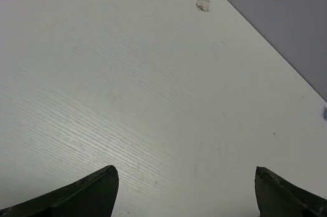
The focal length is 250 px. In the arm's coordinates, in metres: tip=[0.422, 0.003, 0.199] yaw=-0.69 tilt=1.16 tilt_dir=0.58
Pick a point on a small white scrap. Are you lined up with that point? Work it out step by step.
Small white scrap: pixel (203, 4)
Going straight down, the gripper lands at: (105, 180)
Error right in the image ≈ 0.134 m
Error up in the image ≈ 0.296 m
Image right, in the arm's axes = (cos(yaw), sin(yaw)) = (cos(-0.69), sin(-0.69)) = (0.771, -0.637)
Image up, in the arm's axes = (-sin(yaw), cos(yaw)) = (0.637, 0.771)
Move = error right · image right + error up · image up = 0.134 · (0.771, -0.637) + 0.296 · (0.637, 0.771) = (0.292, 0.143) m
Target = tip + move = (0.422, 0.003) + (0.292, 0.143) = (0.714, 0.146) m
Distance to move = √(0.292² + 0.143²) = 0.325 m
Lined up (within 0.02 m)? 0.325 ≥ 0.02, so no
